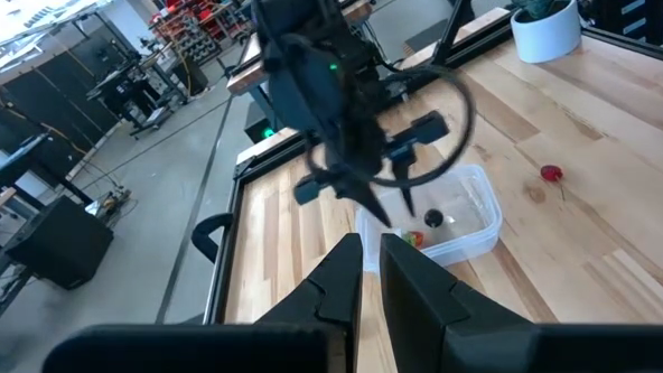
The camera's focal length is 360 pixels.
| distance to the spot at (x=623, y=250) minus distance to the spot at (x=445, y=301) | 27 cm |
| depth of the spot at (x=282, y=274) | 56 cm |
| viewer distance to the spot at (x=101, y=67) | 521 cm |
| measured depth of the spot at (x=570, y=278) | 34 cm |
| the spot at (x=76, y=329) observed depth | 265 cm |
